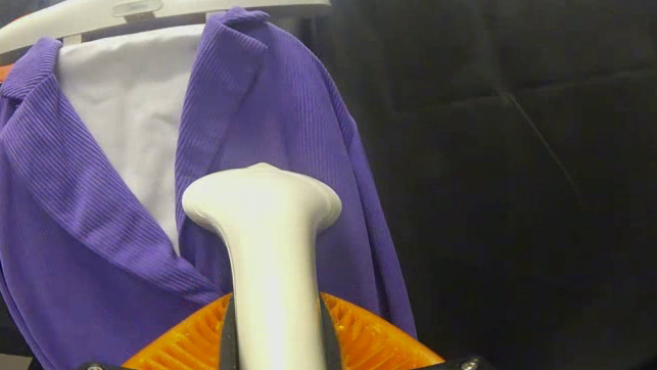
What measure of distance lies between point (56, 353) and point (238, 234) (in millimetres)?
249

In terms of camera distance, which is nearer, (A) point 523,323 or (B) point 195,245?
(B) point 195,245

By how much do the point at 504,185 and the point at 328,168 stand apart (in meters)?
0.47

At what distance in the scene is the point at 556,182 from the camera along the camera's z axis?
493 mm

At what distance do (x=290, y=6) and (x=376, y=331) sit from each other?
0.33 metres

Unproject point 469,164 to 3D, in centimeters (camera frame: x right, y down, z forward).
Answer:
(29.7, -4.3, 65.9)

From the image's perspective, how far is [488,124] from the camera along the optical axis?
60.1 centimetres

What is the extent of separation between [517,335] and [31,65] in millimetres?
902

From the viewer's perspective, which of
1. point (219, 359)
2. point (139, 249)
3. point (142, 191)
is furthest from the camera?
point (142, 191)

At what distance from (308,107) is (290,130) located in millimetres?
27

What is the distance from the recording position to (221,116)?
223 millimetres

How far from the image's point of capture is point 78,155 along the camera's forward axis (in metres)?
0.20

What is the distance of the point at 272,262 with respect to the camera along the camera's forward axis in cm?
13.2

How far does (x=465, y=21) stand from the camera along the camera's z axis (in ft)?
1.90

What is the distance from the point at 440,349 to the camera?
75.7 centimetres

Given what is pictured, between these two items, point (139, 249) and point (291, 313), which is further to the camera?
point (139, 249)

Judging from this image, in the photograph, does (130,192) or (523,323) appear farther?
(523,323)

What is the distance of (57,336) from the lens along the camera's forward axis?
18.8 centimetres

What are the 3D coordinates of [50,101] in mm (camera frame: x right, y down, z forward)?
(-210, -68, 183)

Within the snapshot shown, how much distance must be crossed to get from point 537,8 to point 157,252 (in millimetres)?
680

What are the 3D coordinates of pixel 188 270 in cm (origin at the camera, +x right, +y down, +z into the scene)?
(-9.7, 7.2, 21.7)

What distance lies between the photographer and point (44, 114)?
0.587 ft

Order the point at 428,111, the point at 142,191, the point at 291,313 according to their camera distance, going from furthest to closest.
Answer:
the point at 428,111
the point at 142,191
the point at 291,313
